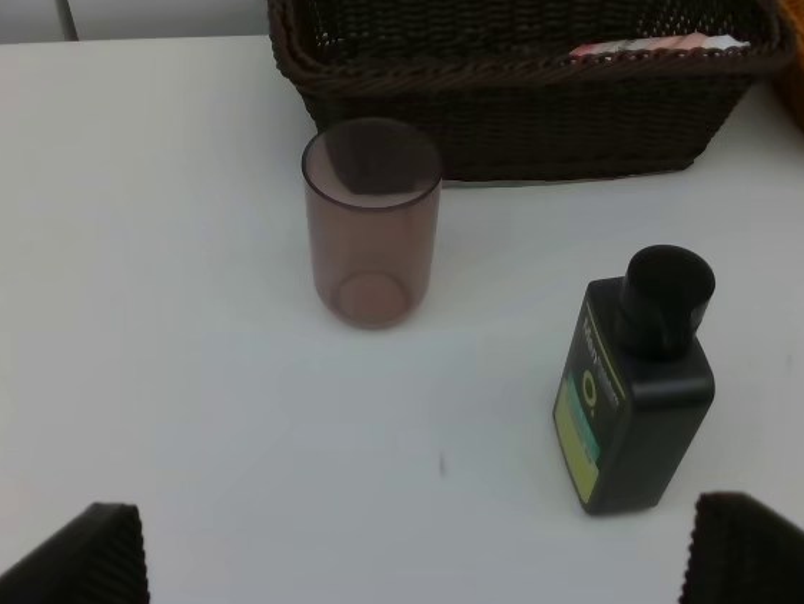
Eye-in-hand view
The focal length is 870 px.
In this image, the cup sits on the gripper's left.
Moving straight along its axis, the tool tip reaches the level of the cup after 33 cm.
